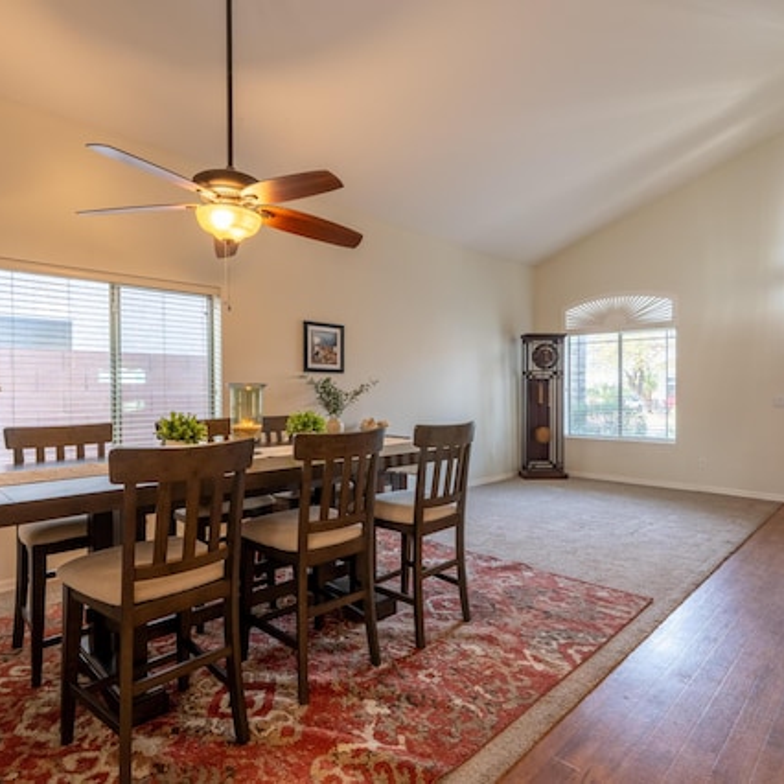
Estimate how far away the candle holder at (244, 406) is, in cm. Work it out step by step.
Edge pixels: (246, 382), (246, 437)
True size ~ 27.4 cm
Size in pixels = 437 - 382 = 55 px
Focal length ~ 540 px
Depth = focal length * true size / size in pixels = 540 * 27.4 / 55 = 269.0 cm
